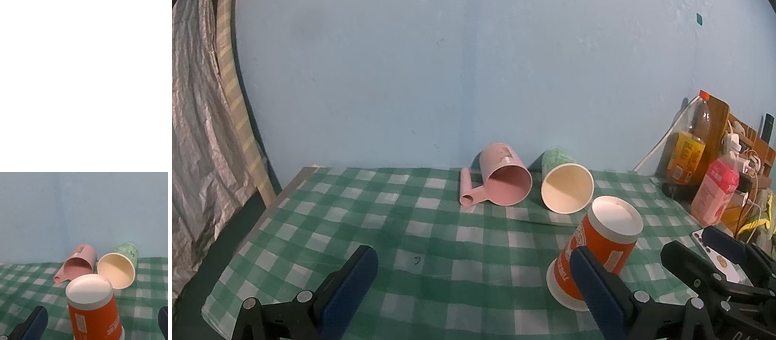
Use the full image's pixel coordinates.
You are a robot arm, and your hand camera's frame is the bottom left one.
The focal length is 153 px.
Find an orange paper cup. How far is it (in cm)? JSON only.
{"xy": [96, 320], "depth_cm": 17.2}
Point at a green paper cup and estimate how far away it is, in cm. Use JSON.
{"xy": [118, 265], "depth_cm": 38.5}
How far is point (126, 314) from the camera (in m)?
0.275
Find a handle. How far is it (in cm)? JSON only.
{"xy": [61, 275], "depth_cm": 37.4}
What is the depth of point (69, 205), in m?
0.392
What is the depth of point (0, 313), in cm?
29.2
